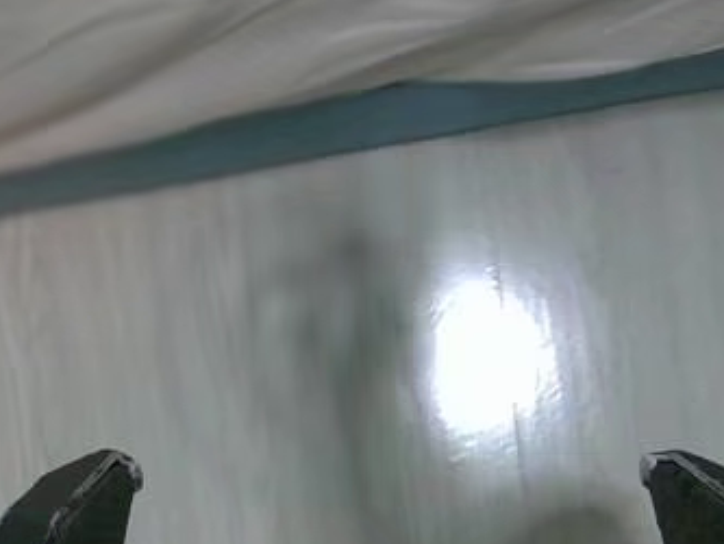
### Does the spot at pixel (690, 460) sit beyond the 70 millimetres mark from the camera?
Yes.

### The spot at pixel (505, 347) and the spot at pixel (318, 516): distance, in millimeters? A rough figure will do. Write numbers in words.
One hundred ninety-two millimetres.

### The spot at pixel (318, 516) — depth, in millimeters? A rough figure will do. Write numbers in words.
Six hundred sixty-nine millimetres.

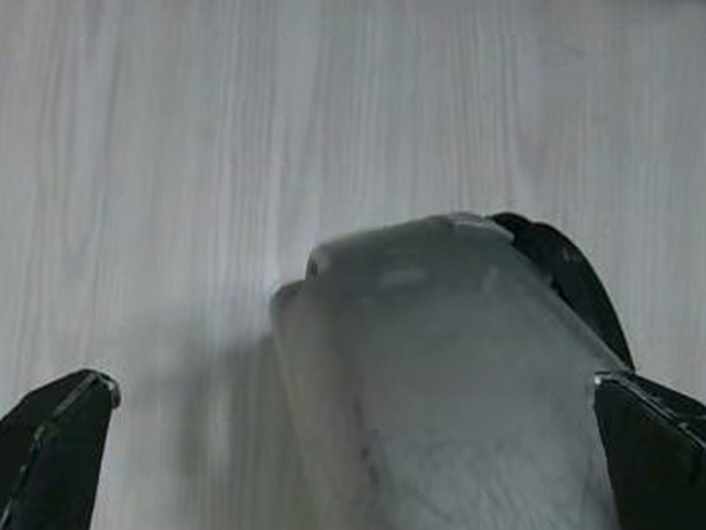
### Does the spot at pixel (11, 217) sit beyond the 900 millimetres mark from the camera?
No.

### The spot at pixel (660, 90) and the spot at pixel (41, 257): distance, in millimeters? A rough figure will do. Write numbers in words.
Three hundred sixty-three millimetres.

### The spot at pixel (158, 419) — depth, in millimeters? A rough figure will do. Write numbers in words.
Four hundred forty millimetres.

